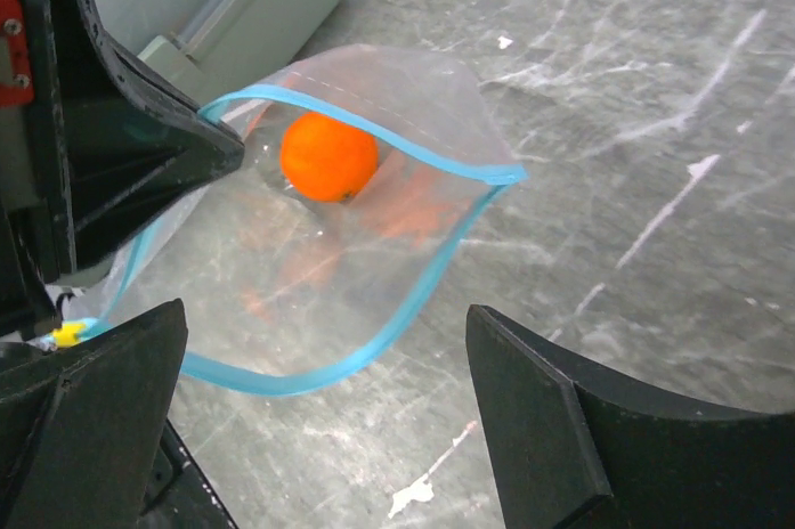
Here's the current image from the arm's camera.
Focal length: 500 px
> how far r the fingers from the orange fruit
23.7 cm
